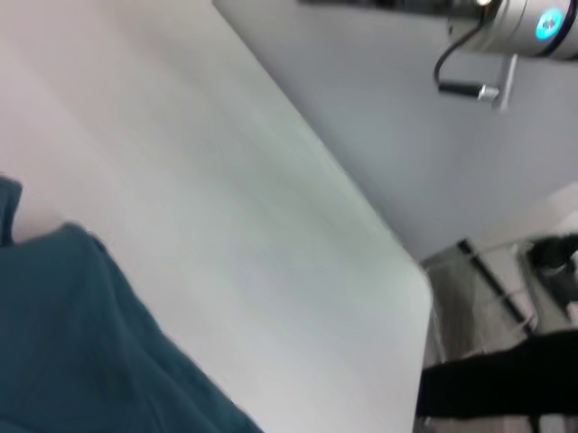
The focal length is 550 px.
In this image, the depth of the spot at pixel [521, 228] is roughly 227.3 cm.
The spot at pixel [37, 299] is at a depth of 24.0 cm.
The camera's distance to the spot at pixel [326, 184] comes out to 53.7 cm.
Of the spot at pixel [78, 62] and the spot at pixel [345, 32], the camera is farther from the spot at pixel [345, 32].
